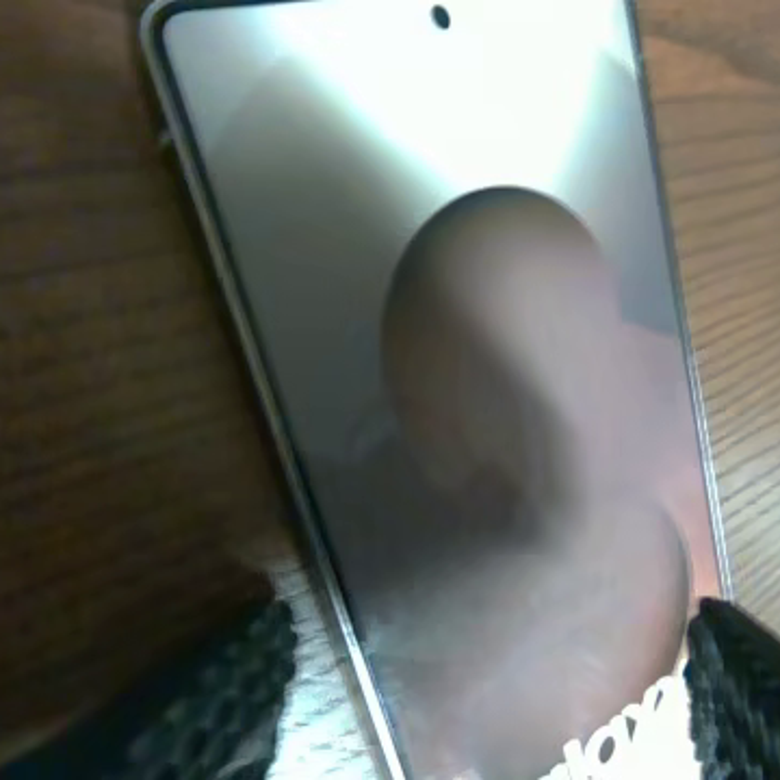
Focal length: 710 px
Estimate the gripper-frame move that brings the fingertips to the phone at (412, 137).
left 0.009 meters, then up 0.061 meters, then forward 0.030 meters

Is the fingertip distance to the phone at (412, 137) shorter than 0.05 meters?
no

